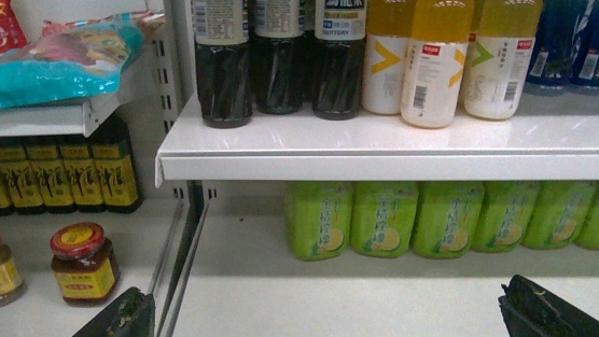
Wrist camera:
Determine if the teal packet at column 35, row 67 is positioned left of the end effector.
yep
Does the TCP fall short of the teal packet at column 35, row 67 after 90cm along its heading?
nope
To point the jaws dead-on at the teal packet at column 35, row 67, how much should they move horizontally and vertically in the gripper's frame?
25.4cm left, 3.5cm down
